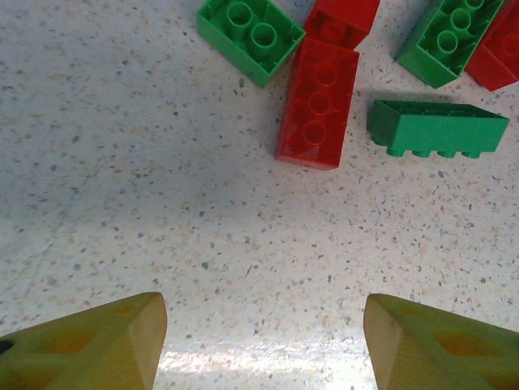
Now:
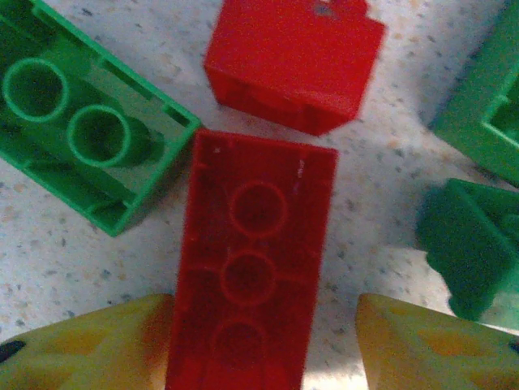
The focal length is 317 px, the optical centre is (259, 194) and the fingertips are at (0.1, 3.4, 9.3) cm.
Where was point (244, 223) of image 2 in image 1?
[320, 79]
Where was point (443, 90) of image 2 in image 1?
[400, 43]
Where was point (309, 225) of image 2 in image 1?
[346, 84]
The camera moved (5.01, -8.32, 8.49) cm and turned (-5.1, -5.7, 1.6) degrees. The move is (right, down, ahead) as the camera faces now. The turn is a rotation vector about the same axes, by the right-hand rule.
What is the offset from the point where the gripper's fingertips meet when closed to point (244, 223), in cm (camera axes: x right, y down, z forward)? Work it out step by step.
Same point in image 1: (320, 79)
Lens distortion: small
Corrected for the turn = (320, 79) rotated by (5.1, 5.7, -1.6) degrees = (353, 40)
Disparity in y = 40 − 223 = -183 px
Pixels from centre = 40 − 194 = -154 px
Depth = (focal length × move down − pixels from centre × move ahead) ÷ disparity = (317 × (-8.32) − (-154) × 8.49) ÷ (-183) = (-2637.44 − (-1307.46)) ÷ (-183) = -1329.98 ÷ (-183) = 7.3 cm
Right of the camera = (x − centre x) × depth ÷ focal length = (244 − 259) × 7.3 ÷ 317 = -0.3 cm
Down from the camera = (y − centre y) × depth ÷ focal length = (223 − 194) × 7.3 ÷ 317 = 0.7 cm
From the fingertips = (right, down, depth) − fingertips = (-0.3, 0.7, 7.3) − (0.1, 3.4, 9.3) = (-0.4, -2.7, -2.0) cm
Between the fingers? no
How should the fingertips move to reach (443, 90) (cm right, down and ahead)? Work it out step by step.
Same point in image 1: (400, 43)
Lens distortion: small
Corrected for the turn = (400, 43) rotated by (5.1, 5.7, -1.6) degrees = (443, -7)
Disparity in y = -7 − 90 = -97 px
Pixels from centre = -7 − 194 = -201 px
Depth = (focal length × move down − pixels from centre × move ahead) ÷ disparity = (317 × (-8.32) − (-201) × 8.49) ÷ (-97) = (-2637.44 − (-1706.49)) ÷ (-97) = -930.95 ÷ (-97) = 9.6 cm
Right of the camera = (x − centre x) × depth ÷ focal length = (443 − 259) × 9.6 ÷ 317 = 5.6 cm
Down from the camera = (y − centre y) × depth ÷ focal length = (90 − 194) × 9.6 ÷ 317 = -3.1 cm
From the fingertips = (right, down, depth) − fingertips = (5.6, -3.1, 9.6) − (0.1, 3.4, 9.3) = (5.5, -6.5, 0.3) cm
Between the fingers? no
